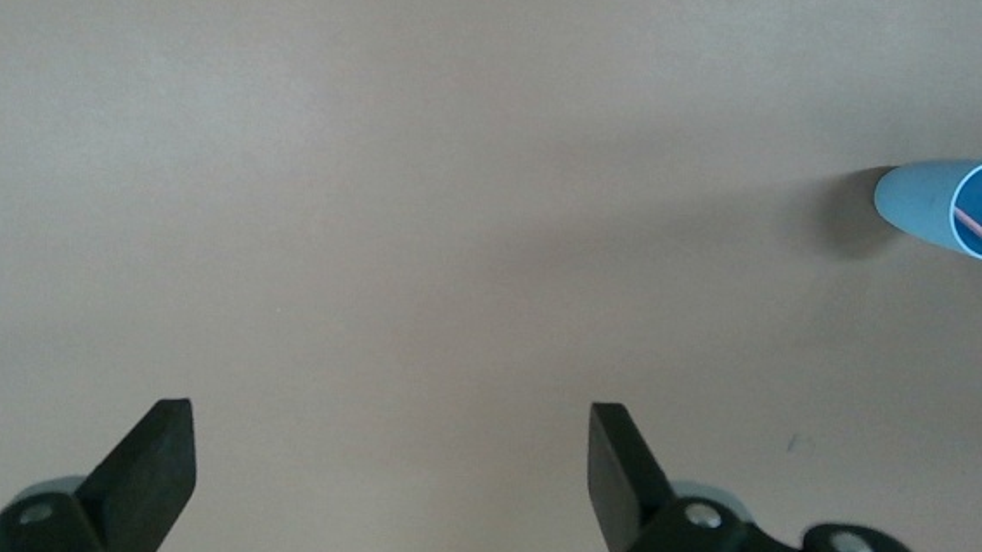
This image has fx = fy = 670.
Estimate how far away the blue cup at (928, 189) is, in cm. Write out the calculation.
Physical span ≈ 6.8 cm
Edges: (928, 161), (928, 241)
Span in the image = 241 − 161 = 80 px
Depth = focal length × physical span ÷ span in the image = 670 × 6.8 ÷ 80 = 57.0 cm
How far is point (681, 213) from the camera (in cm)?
60.7
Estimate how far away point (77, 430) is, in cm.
61.5
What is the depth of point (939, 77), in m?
0.599
